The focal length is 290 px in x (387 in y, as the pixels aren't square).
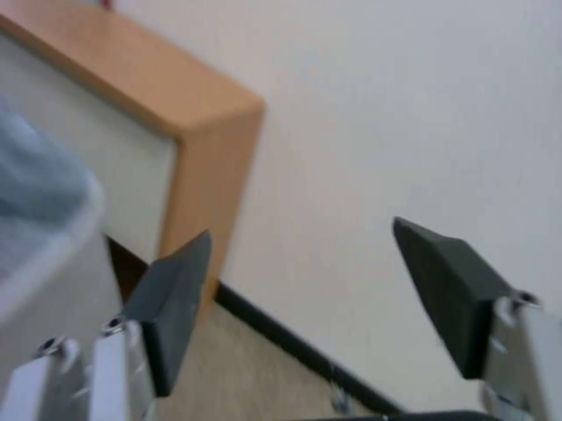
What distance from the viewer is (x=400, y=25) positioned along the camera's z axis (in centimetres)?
55.0

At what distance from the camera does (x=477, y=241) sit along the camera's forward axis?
0.62 m

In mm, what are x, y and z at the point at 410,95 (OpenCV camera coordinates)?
(262, -180, 579)

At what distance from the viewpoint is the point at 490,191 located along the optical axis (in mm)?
592

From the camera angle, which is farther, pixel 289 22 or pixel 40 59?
pixel 289 22

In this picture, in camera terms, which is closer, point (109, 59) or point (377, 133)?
point (109, 59)

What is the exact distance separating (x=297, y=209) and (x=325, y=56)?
270 mm

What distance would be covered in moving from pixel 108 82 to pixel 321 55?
1.341ft

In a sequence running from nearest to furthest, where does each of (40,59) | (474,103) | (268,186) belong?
(40,59)
(474,103)
(268,186)

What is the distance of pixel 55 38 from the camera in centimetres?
37.0

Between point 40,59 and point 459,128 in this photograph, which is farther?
point 459,128

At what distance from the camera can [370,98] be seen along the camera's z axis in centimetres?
59.7

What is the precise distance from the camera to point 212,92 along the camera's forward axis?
1.664ft

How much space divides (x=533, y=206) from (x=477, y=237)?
0.354 feet

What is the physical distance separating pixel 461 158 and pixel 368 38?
267mm

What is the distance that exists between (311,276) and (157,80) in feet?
1.65

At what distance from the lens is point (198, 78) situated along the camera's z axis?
53.0 centimetres

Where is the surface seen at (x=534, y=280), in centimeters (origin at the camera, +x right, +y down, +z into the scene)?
(55.4, 11.3, 61.9)

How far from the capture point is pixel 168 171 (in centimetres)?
37.5

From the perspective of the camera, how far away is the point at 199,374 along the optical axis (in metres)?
0.62

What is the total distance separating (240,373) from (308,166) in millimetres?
397

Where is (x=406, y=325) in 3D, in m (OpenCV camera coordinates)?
(0.317, 0.216, 0.721)

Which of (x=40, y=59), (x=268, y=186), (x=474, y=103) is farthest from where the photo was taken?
(x=268, y=186)
